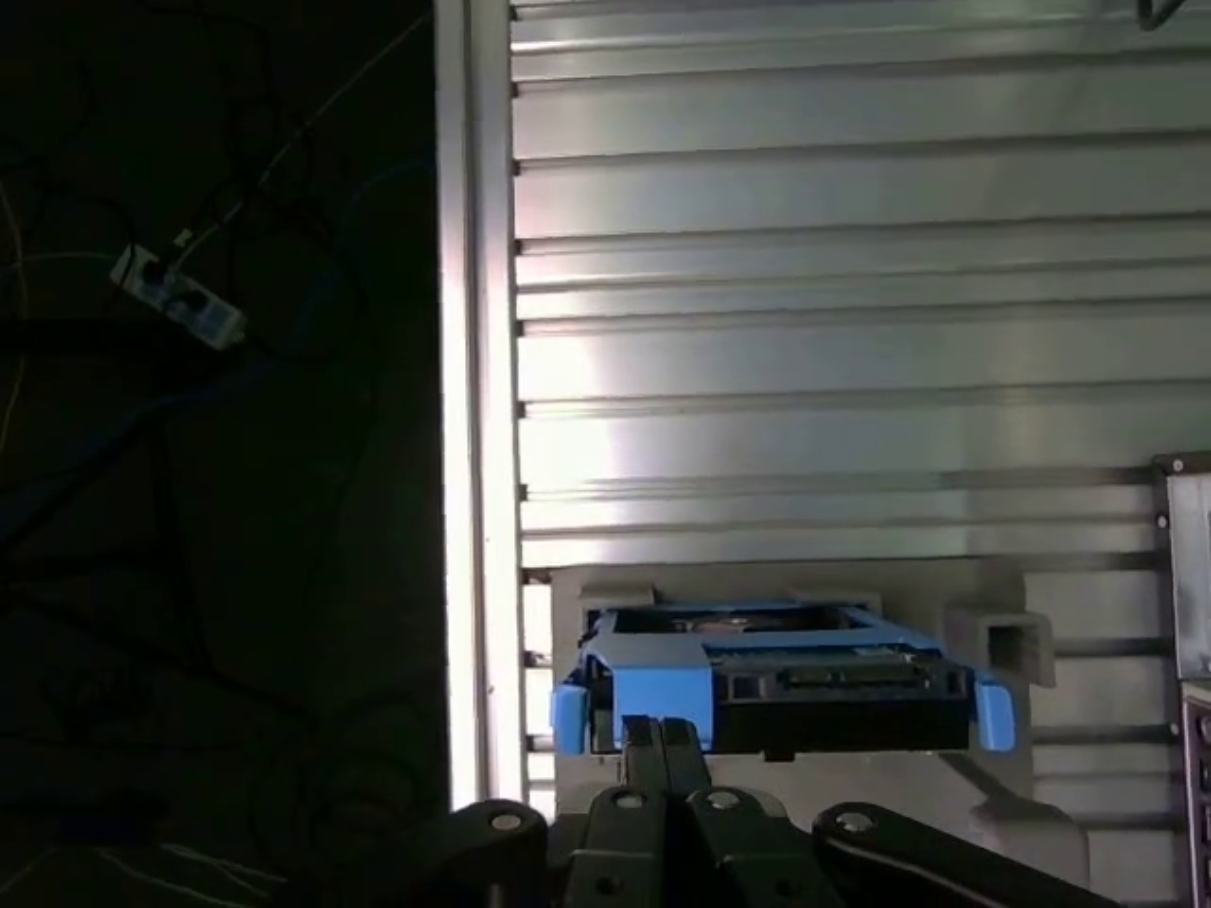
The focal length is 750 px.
Operator: I'm trying to figure out if the ribbed metal tabletop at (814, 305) or the power strip is closer to the camera. Which?
Robot: the ribbed metal tabletop
Operator: How wide must the gripper open to fit around the power strip?
Robot: about 7.7 cm
Operator: Estimate the physical length of the power strip from the picture.
Robot: about 24.6 cm
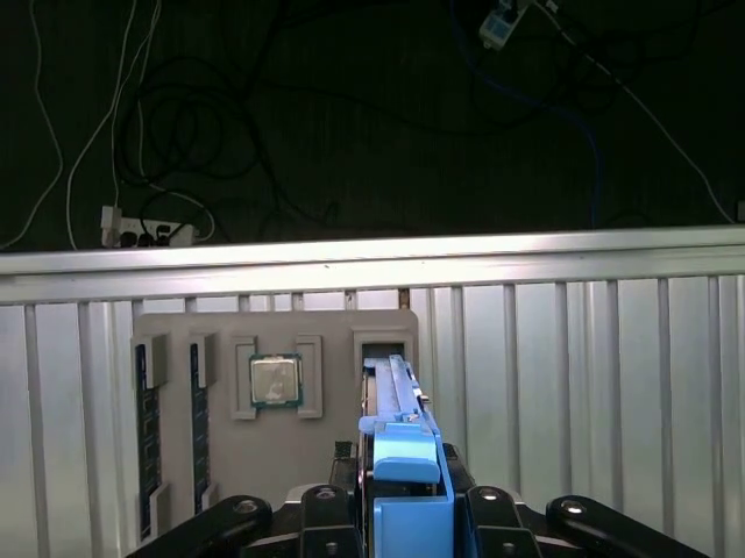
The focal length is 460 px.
Operator: I'm trying to figure out if the disk or the processor chip is closer to the camera. Which?
Robot: the disk
Operator: How wide must the gripper open to fit around the processor chip?
Robot: about 3.5 cm
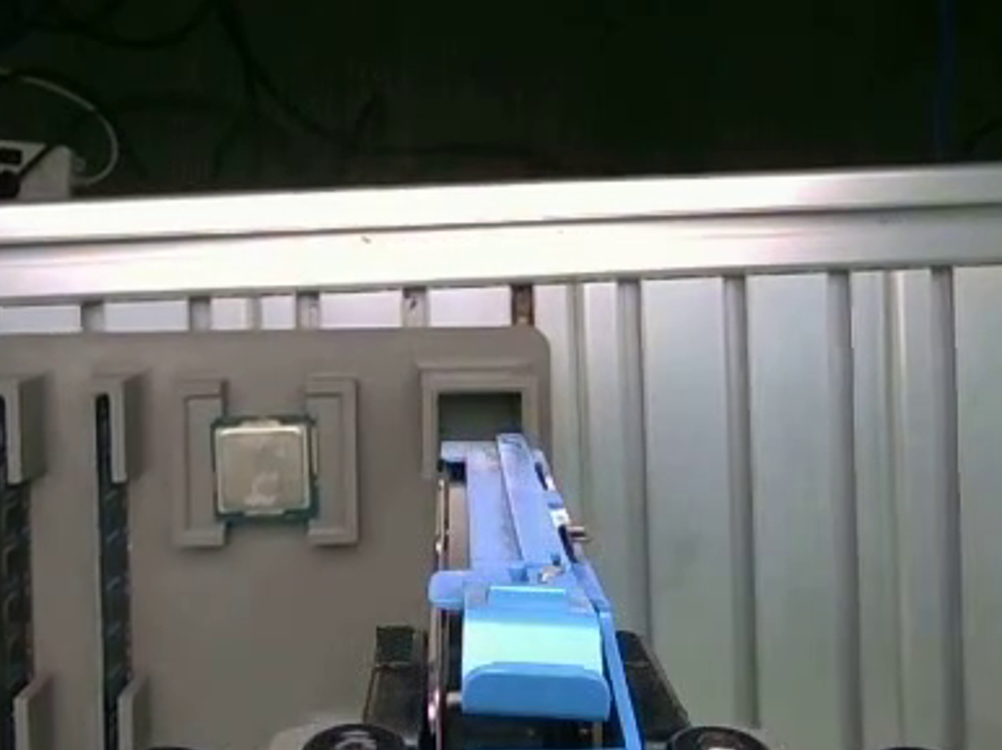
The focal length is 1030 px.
Operator: I'm trying to figure out if the chip or the disk is closer to the camera. Which?
Robot: the disk
Operator: How wide must the gripper open to fit around the chip?
Robot: about 3.8 cm
